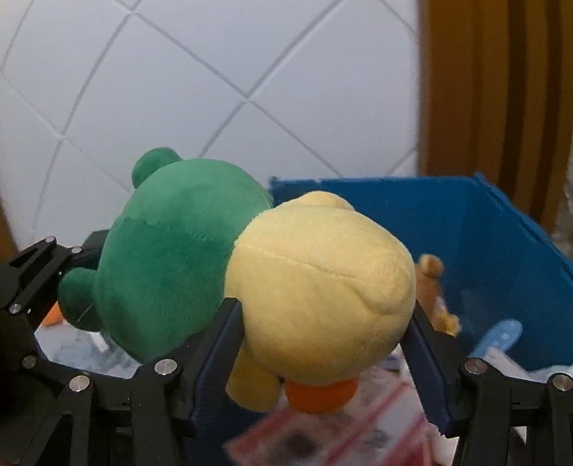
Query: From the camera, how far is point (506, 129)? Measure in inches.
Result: 23.5 in.
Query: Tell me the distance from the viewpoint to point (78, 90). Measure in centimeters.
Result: 68.5 cm.
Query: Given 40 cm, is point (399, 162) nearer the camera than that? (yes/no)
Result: No.
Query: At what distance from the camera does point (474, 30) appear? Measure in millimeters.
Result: 508 mm.
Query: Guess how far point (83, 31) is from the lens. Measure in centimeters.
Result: 60.4 cm.
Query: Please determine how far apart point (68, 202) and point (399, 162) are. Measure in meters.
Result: 1.024 m.
